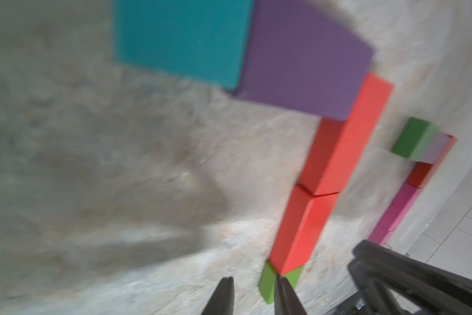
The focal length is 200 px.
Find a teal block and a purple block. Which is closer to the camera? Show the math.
Teal block: at (182, 31), depth ≈ 4.3 cm
Purple block: at (306, 64), depth ≈ 6.4 cm
Depths: 4.3 < 6.4
Answer: teal block
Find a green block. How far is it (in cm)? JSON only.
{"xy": [419, 133], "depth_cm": 15.5}
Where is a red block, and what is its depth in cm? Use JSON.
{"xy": [308, 211], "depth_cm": 11.2}
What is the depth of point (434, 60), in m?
0.14
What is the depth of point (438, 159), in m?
0.21
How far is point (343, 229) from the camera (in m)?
0.20
